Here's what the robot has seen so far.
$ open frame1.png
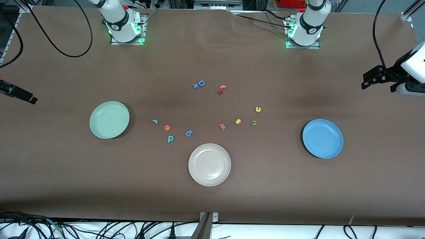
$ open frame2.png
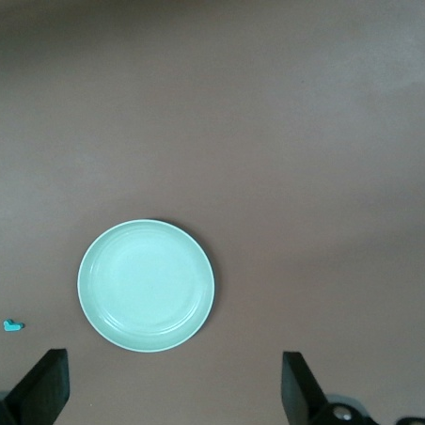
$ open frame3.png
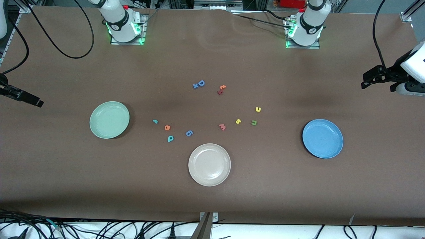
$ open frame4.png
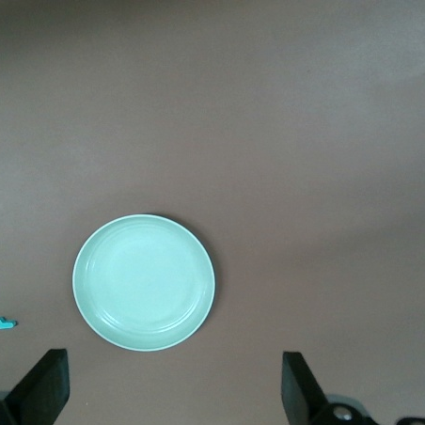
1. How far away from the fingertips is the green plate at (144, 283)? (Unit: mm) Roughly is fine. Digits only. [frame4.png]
373
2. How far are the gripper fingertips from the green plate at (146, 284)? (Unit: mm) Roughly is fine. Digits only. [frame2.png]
393
